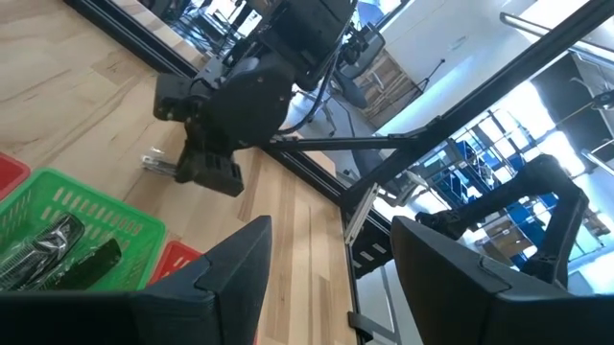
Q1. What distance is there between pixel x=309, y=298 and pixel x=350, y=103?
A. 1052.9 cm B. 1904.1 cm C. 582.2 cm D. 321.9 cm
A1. D

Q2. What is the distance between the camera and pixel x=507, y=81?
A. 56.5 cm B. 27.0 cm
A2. A

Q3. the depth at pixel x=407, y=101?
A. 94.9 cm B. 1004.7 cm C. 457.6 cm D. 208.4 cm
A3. C

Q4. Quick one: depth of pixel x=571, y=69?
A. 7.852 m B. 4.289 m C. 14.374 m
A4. B

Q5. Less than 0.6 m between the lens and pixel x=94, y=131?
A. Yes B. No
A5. A

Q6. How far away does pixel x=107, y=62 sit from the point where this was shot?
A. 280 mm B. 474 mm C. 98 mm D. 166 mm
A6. B

